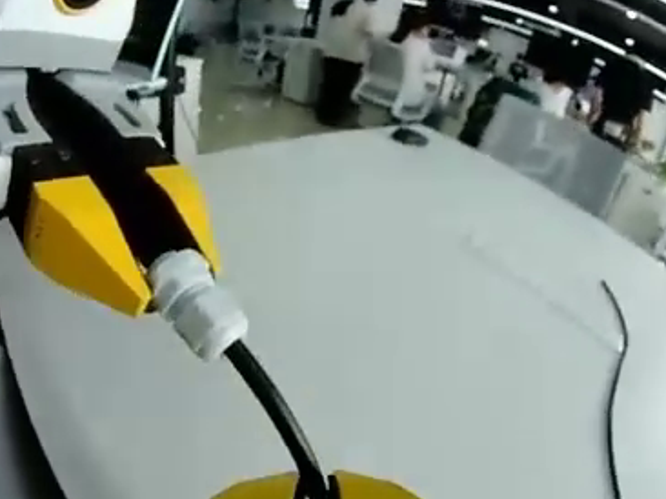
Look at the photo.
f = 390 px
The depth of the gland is 10.4 cm.
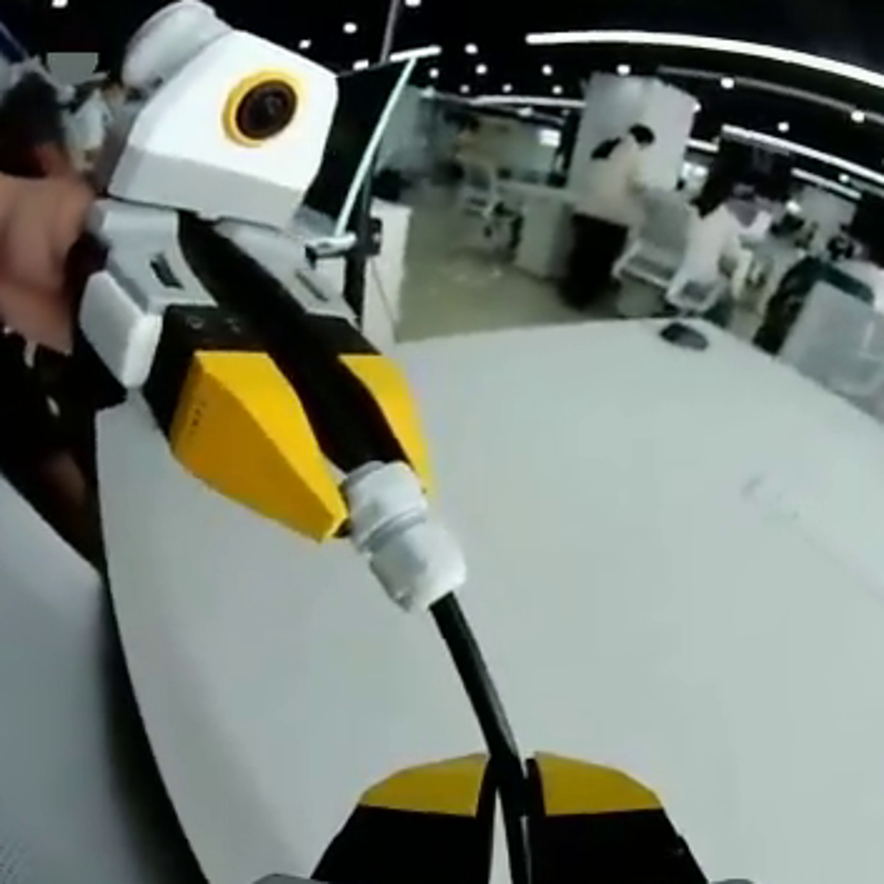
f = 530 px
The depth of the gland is 11.0 cm.
